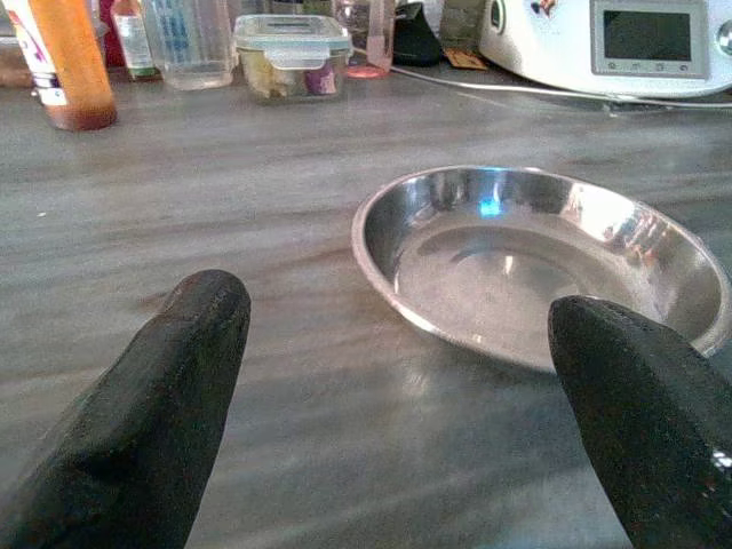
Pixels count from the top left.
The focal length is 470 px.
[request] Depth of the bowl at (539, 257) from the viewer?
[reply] 23.7 cm
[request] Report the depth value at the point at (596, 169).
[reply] 34.5 cm
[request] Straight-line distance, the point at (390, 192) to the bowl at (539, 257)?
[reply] 8.3 cm
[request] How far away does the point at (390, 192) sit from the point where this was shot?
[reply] 23.2 cm
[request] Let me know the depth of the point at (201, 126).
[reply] 39.0 cm
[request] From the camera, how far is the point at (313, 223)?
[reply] 26.4 cm
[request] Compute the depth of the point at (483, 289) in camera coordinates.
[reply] 21.3 cm
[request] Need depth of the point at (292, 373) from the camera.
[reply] 17.5 cm
